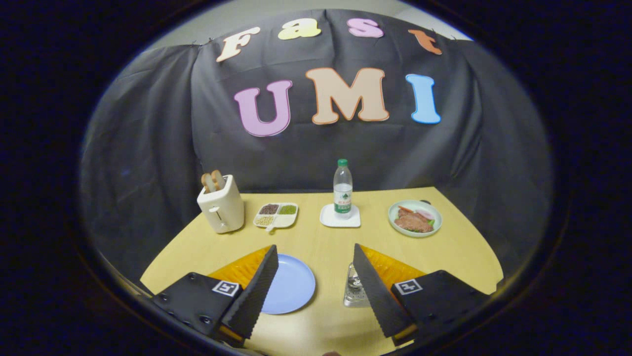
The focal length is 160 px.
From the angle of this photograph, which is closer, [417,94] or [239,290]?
[239,290]

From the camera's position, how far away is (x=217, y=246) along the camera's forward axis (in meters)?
0.430

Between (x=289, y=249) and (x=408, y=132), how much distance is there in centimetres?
71.6

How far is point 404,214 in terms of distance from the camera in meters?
0.487

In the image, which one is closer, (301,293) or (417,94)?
(301,293)

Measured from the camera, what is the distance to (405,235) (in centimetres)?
43.2

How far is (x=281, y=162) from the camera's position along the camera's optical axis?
753 mm

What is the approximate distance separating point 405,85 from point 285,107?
1.823ft

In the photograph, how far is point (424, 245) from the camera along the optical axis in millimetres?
372

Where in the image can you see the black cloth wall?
(148, 148)

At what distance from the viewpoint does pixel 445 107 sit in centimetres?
51.5

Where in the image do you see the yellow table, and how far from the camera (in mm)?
[320,247], 433 mm

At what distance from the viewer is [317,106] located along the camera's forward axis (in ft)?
2.014

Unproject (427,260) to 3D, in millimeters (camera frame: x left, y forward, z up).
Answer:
(-294, 319, -237)

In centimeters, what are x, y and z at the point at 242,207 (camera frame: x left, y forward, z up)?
(32.3, 62.3, -11.1)

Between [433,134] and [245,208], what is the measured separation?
0.957m

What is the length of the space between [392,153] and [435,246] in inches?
19.44

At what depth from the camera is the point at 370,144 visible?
67.0 cm

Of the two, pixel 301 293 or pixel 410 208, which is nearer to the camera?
pixel 301 293
